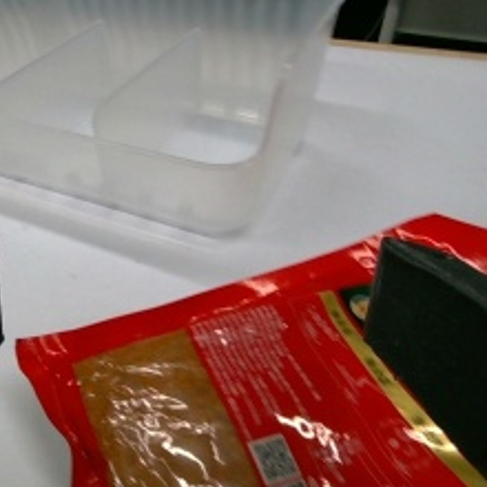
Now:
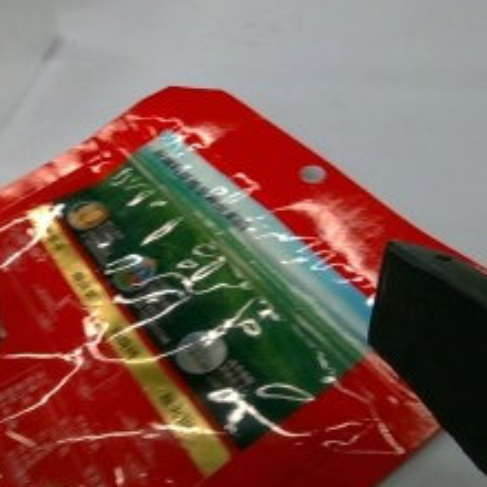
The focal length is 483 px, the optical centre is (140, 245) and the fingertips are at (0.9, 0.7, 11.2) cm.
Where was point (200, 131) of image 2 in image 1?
[473, 262]
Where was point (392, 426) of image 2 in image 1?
out of view
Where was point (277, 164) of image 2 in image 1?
out of view
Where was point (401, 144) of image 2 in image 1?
out of view
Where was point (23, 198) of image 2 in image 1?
[310, 280]
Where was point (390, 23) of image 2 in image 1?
out of view
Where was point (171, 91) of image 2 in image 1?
[438, 219]
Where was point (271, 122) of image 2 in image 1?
out of view
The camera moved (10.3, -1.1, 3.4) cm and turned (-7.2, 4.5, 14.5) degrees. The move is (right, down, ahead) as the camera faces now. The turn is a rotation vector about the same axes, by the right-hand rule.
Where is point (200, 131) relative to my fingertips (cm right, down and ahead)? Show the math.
Same point in image 1: (473, 262)
Lens distortion: small
Without the rotation = (473, 262) rotated by (7.2, -4.5, -14.5) degrees = (411, 126)
Parallax in x = 411 − 200 = 211 px
Pixels from centre = 411 − 140 = 271 px
Depth = (focal length × move right − pixels from centre × move ahead) ÷ parallax = (483 × 10.3 − 271 × 3.4) ÷ 211 = (4974.9 − 921.4) ÷ 211 = 4053.5 ÷ 211 = 19.2 cm
Right of the camera = (x − centre x) × depth ÷ focal length = (200 − 140) × 19.2 ÷ 483 = 2.4 cm
Down from the camera = (y − centre y) × depth ÷ focal length = (131 − 245) × 19.2 ÷ 483 = -4.5 cm
From the fingertips = (right, down, depth) − fingertips = (2.4, -4.5, 19.2) − (0.9, 0.7, 11.2) = (1.5, -5.2, 8.0) cm
If I closed now, would that point be between the fingertips? no
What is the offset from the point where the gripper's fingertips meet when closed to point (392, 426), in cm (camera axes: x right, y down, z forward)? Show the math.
Same point in image 1: out of view, so can't triangulate
Depth ≈ 11.8 cm
Right of the camera = (x − centre x) × depth ÷ focal length = (392 − 140) × 11.8 ÷ 483 = 6.2 cm
Down from the camera = (y − centre y) × depth ÷ focal length = (426 − 245) × 11.8 ÷ 483 = 4.4 cm
From the fingertips = (right, down, depth) − fingertips = (6.2, 4.4, 11.8) − (0.9, 0.7, 11.2) = (5.3, 3.7, 0.6) cm
If I closed now, would that point be between the fingertips? no
